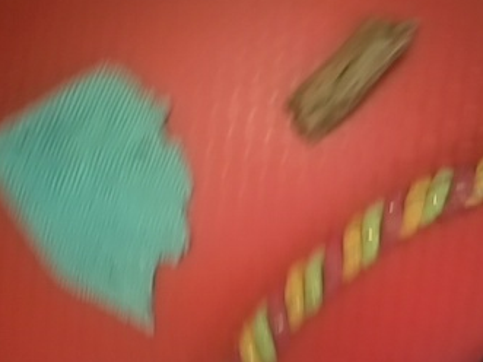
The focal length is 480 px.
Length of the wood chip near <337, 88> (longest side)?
6.3 cm
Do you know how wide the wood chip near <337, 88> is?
2.1 cm
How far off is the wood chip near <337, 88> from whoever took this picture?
19.9 cm
